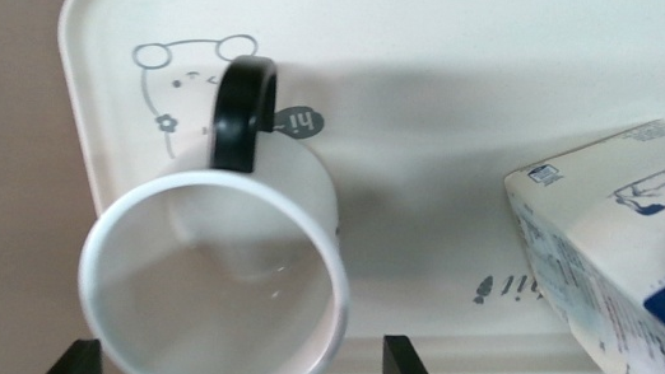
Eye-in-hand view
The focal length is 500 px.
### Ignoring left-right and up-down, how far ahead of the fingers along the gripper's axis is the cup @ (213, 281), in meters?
Around 0.085 m to go.

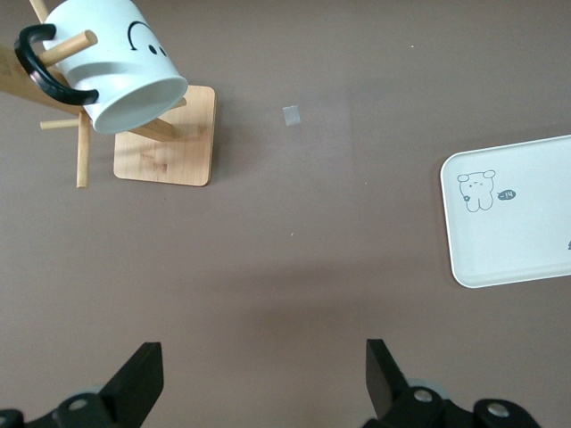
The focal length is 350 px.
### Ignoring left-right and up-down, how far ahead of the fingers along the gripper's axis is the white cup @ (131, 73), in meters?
Around 0.131 m to go.

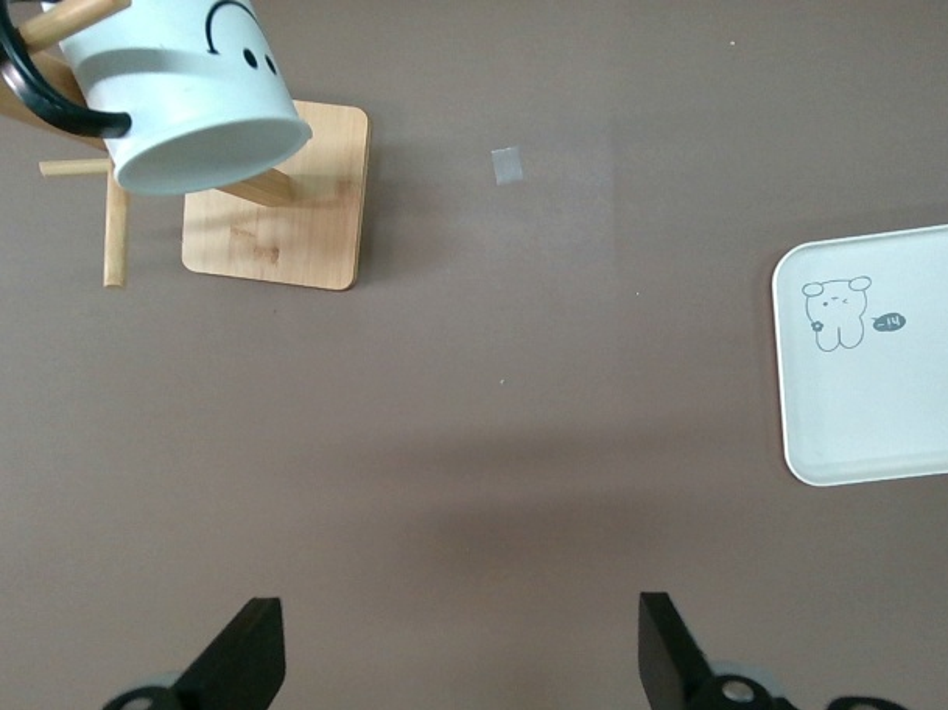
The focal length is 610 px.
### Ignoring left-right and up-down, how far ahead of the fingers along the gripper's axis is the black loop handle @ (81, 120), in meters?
Around 0.093 m to go.

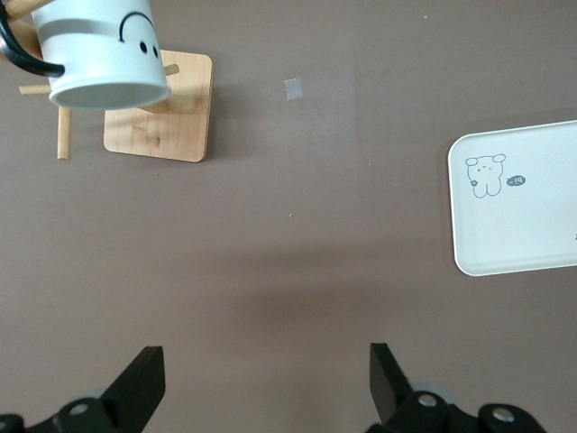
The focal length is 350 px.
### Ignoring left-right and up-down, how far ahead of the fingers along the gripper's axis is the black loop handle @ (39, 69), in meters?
Around 0.093 m to go.

